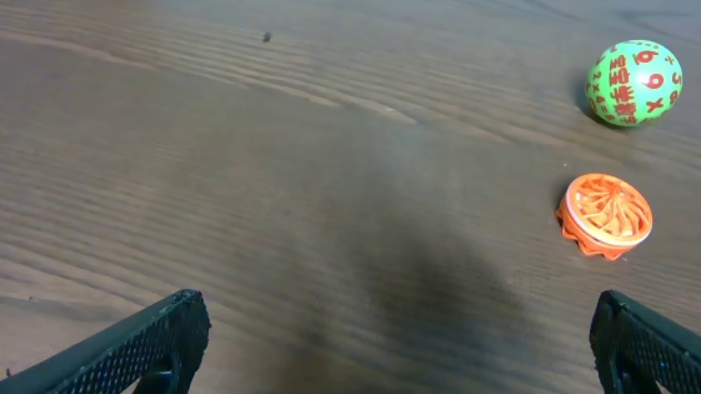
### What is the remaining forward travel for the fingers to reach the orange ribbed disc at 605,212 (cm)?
Something like 13.7 cm.

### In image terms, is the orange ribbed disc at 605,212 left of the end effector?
no

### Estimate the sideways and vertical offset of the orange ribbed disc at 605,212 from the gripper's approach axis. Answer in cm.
The gripper should go 12.8 cm to the right and 5.8 cm down.

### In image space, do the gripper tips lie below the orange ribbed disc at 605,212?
Yes.

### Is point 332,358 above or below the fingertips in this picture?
In the picture, point 332,358 is below the fingertips.

